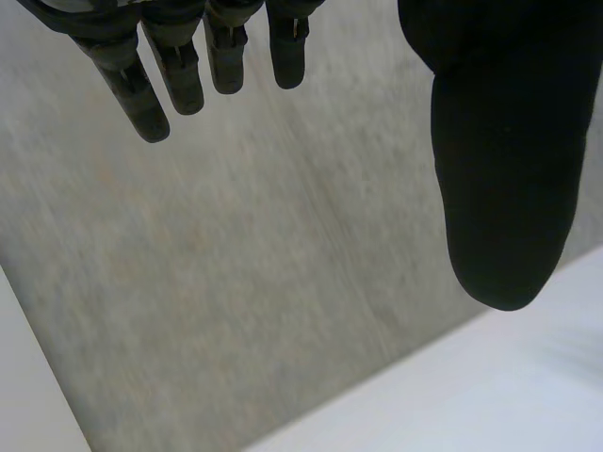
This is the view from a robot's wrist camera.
(1) Depth of the spot at 45,282 from the viewer? Use a full sentence.
Solution: The distance between the camera and the spot at 45,282 comes out to 658 mm.
(2) Depth of the spot at 250,201 from the viewer? Use a full sentence.
Solution: The distance between the camera and the spot at 250,201 comes out to 727 mm.
(3) Depth of the spot at 171,195 from the viewer? Use a full sentence.
Solution: The distance between the camera and the spot at 171,195 comes out to 701 mm.
(4) Depth of the spot at 116,433 from the viewer? Use a full sentence.
Solution: The distance between the camera and the spot at 116,433 comes out to 667 mm.
